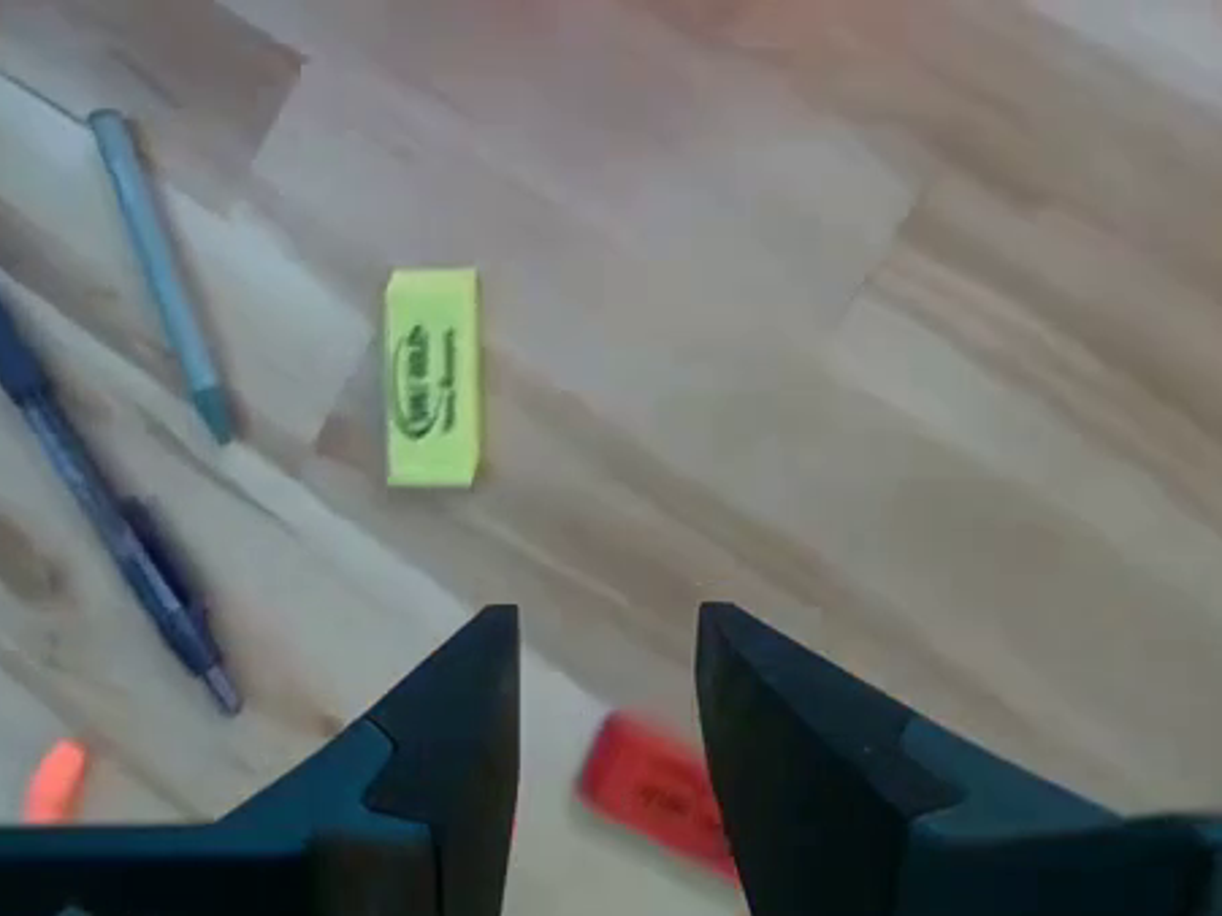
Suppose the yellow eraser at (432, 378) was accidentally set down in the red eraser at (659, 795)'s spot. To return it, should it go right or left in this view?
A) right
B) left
B
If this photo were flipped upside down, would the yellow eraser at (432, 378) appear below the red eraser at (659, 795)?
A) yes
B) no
A
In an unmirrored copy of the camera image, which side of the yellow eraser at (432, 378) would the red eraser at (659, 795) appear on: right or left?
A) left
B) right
B
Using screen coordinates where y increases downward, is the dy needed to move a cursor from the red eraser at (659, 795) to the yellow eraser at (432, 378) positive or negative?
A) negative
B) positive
A
